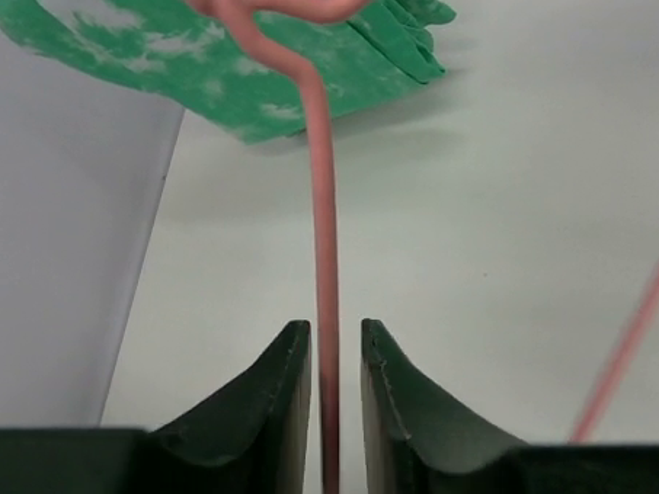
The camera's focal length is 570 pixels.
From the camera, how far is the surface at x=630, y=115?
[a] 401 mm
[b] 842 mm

[a] 401 mm

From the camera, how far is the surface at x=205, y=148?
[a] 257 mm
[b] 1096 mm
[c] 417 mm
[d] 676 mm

[d] 676 mm

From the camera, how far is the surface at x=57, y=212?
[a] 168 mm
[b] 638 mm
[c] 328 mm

[b] 638 mm

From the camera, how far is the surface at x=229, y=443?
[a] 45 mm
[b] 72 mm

[b] 72 mm

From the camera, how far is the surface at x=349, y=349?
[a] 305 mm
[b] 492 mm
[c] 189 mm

[b] 492 mm

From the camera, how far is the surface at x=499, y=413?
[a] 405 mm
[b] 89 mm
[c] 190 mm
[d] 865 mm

[a] 405 mm

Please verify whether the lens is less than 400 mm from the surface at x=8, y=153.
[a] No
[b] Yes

[a] No

